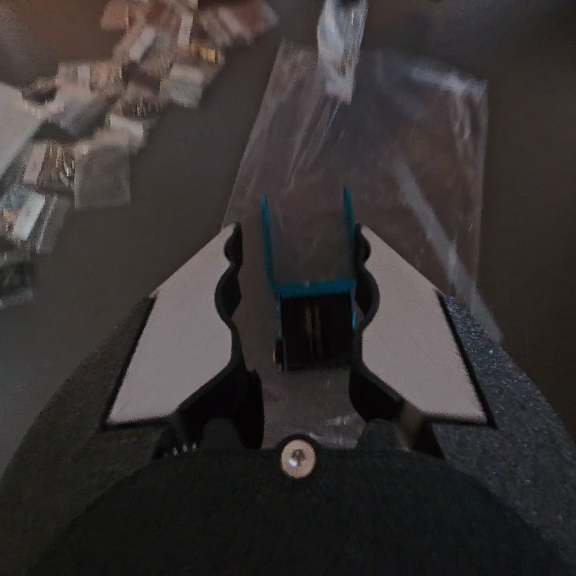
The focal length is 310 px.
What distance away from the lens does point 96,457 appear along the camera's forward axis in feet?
0.198

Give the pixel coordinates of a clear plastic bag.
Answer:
(394, 146)

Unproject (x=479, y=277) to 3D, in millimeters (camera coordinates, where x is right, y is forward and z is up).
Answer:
(127, 199, 8)

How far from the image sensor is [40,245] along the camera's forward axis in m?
0.227

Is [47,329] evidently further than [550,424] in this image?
Yes

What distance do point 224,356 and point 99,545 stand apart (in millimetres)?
36

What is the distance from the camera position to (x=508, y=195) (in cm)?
20.8

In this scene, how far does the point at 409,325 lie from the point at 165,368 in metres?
0.061

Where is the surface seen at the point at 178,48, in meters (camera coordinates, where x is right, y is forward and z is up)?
(-0.093, 0.254, 0.208)

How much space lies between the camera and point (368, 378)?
0.072 metres

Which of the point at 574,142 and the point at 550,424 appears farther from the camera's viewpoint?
the point at 574,142

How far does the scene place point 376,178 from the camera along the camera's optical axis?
8.59 inches

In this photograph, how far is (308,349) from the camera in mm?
183

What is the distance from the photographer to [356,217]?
8.41 inches

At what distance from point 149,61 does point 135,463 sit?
1.024 feet

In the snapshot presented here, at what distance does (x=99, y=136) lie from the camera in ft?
0.789

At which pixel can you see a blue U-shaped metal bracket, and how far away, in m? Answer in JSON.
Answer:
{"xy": [313, 287], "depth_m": 0.184}

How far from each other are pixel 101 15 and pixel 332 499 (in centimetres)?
40.1

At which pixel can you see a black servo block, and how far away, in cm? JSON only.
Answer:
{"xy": [313, 331], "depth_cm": 18.3}
